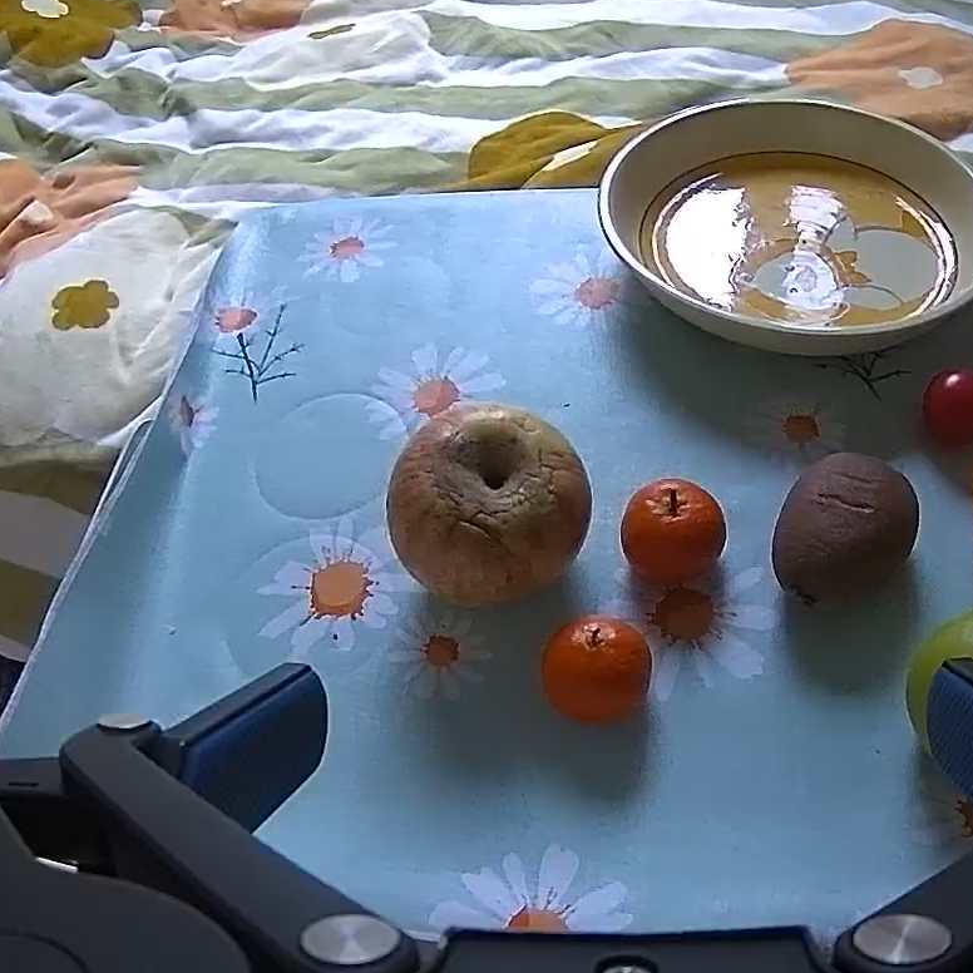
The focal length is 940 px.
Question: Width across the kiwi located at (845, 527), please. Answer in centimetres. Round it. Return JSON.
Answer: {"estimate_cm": 5}

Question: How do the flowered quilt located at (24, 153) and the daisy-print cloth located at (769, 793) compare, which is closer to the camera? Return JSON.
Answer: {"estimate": "daisy-print cloth"}

